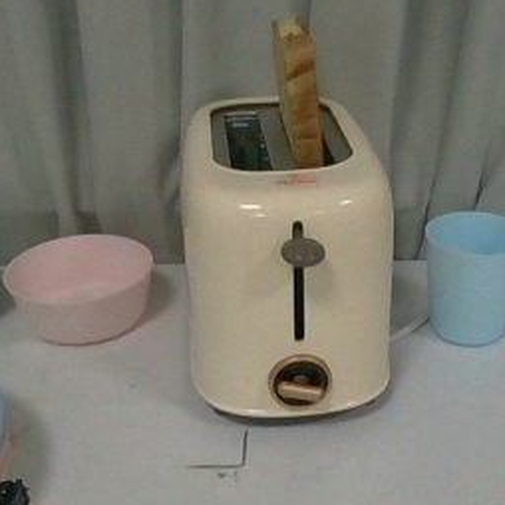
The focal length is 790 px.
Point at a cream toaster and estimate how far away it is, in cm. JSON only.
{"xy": [289, 247], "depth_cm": 44.0}
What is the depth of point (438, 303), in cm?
59.6
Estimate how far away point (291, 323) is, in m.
0.474
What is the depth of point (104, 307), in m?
0.608
